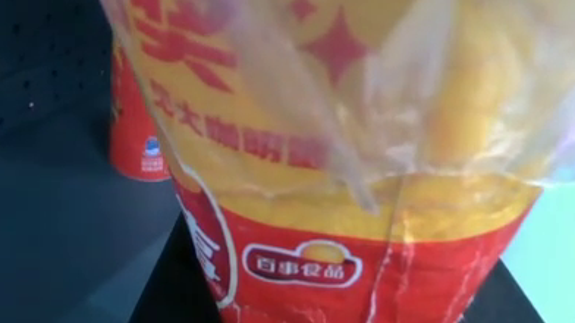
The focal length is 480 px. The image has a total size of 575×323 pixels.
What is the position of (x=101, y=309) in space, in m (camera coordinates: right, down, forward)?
(-0.117, 0.093, 0.302)

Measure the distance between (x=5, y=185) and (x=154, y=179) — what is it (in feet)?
0.35

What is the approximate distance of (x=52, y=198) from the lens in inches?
13.68

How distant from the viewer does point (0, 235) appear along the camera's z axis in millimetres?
317

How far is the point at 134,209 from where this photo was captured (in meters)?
0.36

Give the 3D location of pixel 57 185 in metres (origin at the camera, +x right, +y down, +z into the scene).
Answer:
(-0.171, 0.018, 0.356)

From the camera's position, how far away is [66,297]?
30.0 centimetres

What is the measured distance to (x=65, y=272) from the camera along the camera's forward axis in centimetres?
31.2

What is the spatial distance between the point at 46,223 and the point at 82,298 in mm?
65

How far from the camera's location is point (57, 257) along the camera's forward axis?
0.32 m

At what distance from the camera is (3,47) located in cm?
32.8

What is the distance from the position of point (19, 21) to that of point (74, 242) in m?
0.16

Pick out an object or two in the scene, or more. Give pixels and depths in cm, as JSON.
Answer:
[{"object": "can", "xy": [137, 132], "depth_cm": 35.1}]

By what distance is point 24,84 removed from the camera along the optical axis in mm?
362
